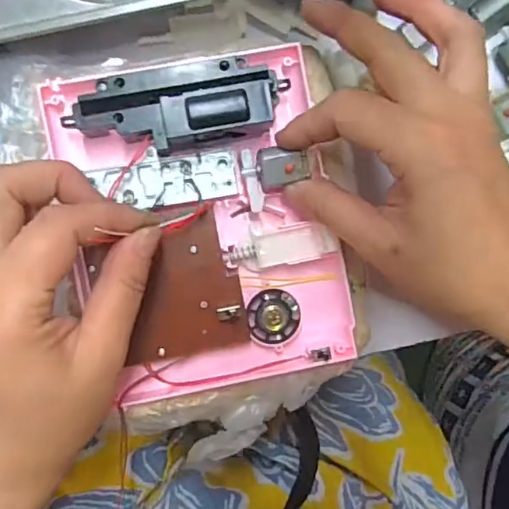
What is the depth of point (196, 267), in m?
0.245
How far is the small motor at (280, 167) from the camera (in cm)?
26.2
